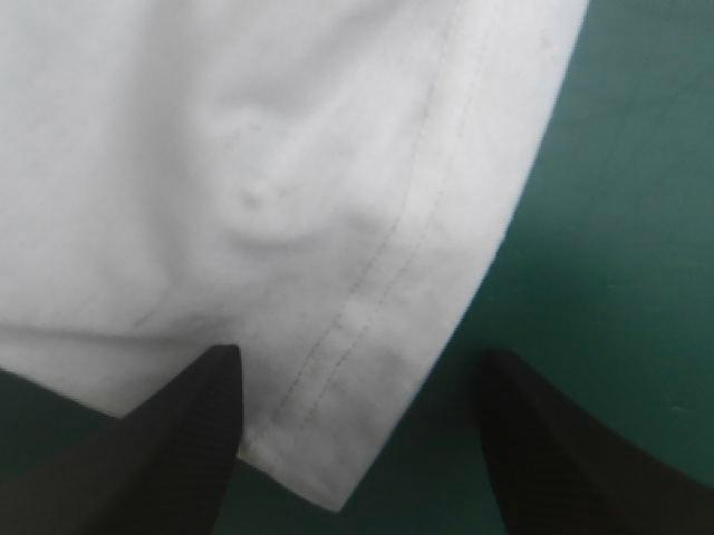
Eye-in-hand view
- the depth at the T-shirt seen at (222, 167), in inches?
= 3.9
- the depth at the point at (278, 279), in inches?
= 4.3
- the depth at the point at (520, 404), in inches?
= 3.8
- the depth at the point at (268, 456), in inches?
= 4.7
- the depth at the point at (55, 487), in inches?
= 2.7
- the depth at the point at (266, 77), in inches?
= 3.8
